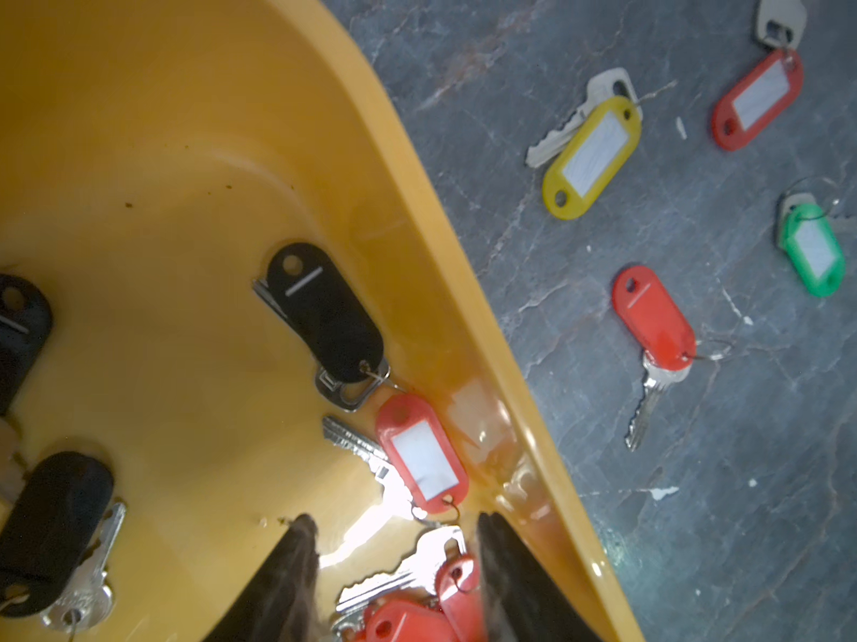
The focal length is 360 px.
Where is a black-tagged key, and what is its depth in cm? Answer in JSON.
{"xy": [41, 546], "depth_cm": 10.5}
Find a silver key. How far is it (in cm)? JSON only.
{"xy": [660, 378], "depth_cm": 16.0}
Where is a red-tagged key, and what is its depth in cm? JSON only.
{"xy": [760, 97], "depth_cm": 15.4}
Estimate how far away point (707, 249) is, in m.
0.16
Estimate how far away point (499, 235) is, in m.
0.14
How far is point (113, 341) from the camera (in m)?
0.11
